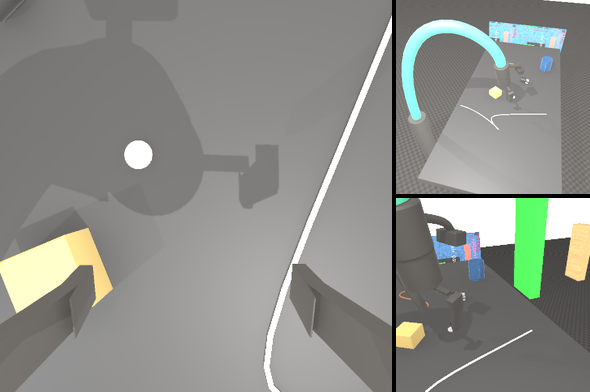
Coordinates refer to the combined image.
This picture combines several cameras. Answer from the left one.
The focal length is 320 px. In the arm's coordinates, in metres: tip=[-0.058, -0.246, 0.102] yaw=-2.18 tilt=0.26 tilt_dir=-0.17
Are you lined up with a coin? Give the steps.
Coin: pixel (138, 155)
Where the gripper would land: (205, 244)
Offset right in the picture ≈ -0.051 m
Offset up in the picture ≈ 0.068 m
Picture right, in the arm's axes = (cos(yaw), sin(yaw)) = (cos(-2.18), sin(-2.18)) = (-0.572, -0.820)
Picture up, in the arm's axes = (-sin(yaw), cos(yaw)) = (0.820, -0.572)
Move = offset right · picture right + offset up · picture up = -0.051 · (-0.572, -0.820) + 0.068 · (0.820, -0.572) = (0.085, 0.003) m
Goal = tip + move = (-0.058, -0.246) + (0.085, 0.003) = (0.027, -0.243) m
Length of the move = √(0.085² + 0.003²) = 0.085 m
Lined up (within 0.02 m)? 0.085 ≥ 0.02, so no
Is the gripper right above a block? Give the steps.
Block: pixel (52, 268)
Where the gripper would land: (205, 244)
Offset right in the picture ≈ -0.100 m
Offset up in the picture ≈ -0.010 m
Picture right, in the arm's axes = (cos(yaw), sin(yaw)) = (cos(-2.18), sin(-2.18)) = (-0.572, -0.820)
Picture up, in the arm's axes = (-sin(yaw), cos(yaw)) = (0.820, -0.572)
Move = offset right · picture right + offset up · picture up = -0.100 · (-0.572, -0.820) + (-0.010) · (0.820, -0.572) = (0.049, 0.088) m
Goal = tip + move = (-0.058, -0.246) + (0.049, 0.088) = (-0.009, -0.158) m
Length of the move = √(0.049² + 0.088²) = 0.101 m
Lined up (within 0.02 m)? 0.101 ≥ 0.02, so no
